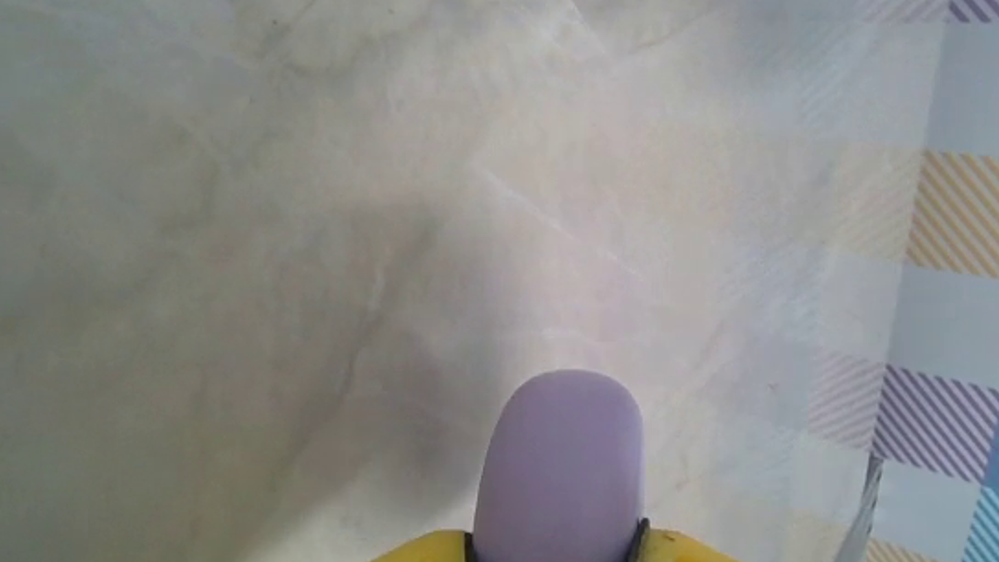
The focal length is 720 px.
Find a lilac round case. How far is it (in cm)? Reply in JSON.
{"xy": [561, 496], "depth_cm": 8.1}
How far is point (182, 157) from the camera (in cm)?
7.5
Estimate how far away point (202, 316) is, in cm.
8.0
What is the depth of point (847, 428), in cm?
44.0
